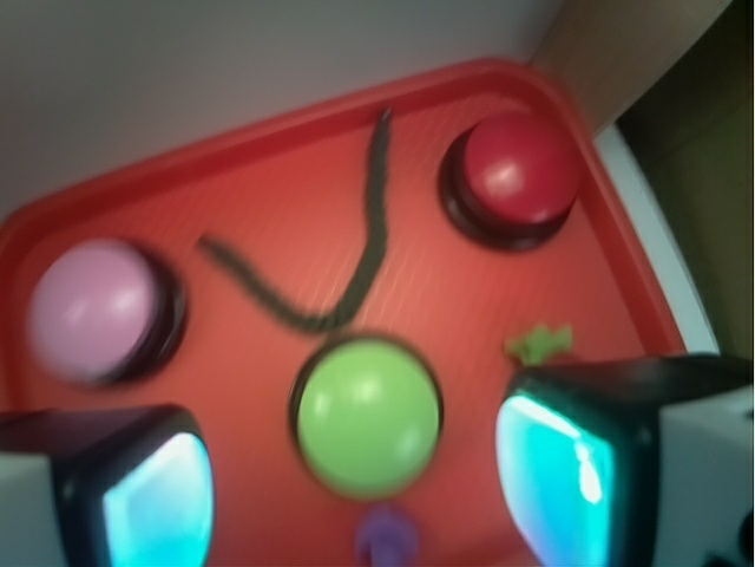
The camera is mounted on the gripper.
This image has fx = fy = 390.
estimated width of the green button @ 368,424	2.9 inches.
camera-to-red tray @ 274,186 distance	9.8 inches.
